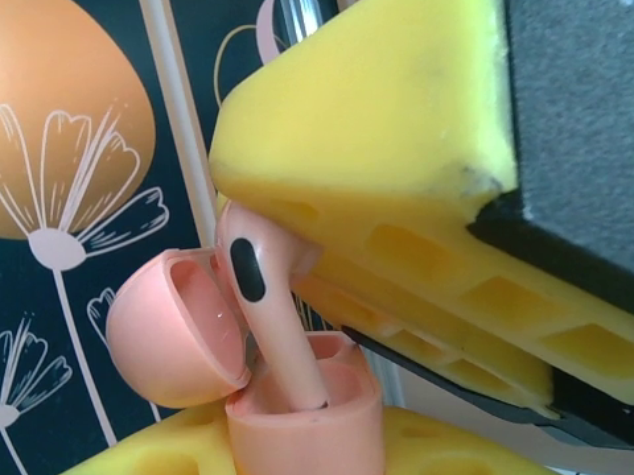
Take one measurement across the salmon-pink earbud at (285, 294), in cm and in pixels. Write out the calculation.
True size ≈ 2.6 cm
Endpoints: (252, 213), (327, 394)
Apparent size = √((327 - 252)² + (394 - 213)²) = 196 px
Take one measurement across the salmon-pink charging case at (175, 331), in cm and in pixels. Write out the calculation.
True size ≈ 2.1 cm
Endpoints: (149, 261), (201, 402)
Apparent size = √((201 - 149)² + (402 - 261)²) = 150 px
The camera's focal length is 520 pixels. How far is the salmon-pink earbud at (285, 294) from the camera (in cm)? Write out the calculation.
Distance = focal length × true size / apparent size = 520 × 2.6 / 196 = 6.9 cm
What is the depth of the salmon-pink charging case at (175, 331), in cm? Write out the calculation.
Distance = focal length × true size / apparent size = 520 × 2.1 / 150 = 7.3 cm
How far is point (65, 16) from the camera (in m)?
0.540
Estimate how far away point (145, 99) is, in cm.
60.5
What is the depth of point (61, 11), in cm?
53.7
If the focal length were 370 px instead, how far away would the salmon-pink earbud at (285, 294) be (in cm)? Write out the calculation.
Distance = focal length × true size / apparent size = 370 × 2.6 / 196 = 4.9 cm
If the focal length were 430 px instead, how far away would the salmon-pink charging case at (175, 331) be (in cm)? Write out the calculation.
Distance = focal length × true size / apparent size = 430 × 2.1 / 150 = 6.0 cm
